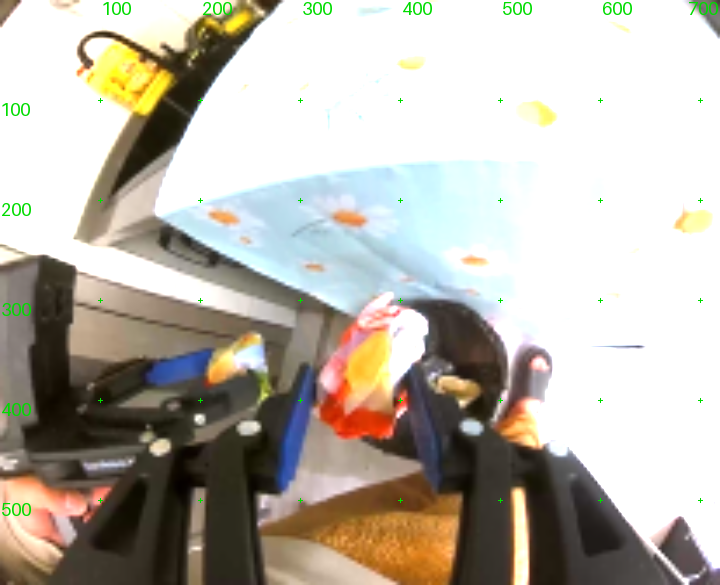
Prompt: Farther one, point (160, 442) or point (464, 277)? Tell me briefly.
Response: That's point (464, 277).

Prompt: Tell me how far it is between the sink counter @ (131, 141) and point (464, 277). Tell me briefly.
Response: 75.6 cm

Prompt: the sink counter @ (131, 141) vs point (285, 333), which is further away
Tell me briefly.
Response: It's point (285, 333).

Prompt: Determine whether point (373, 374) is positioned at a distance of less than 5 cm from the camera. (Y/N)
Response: N

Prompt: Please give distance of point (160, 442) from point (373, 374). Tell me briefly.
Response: Approximately 7.6 cm.

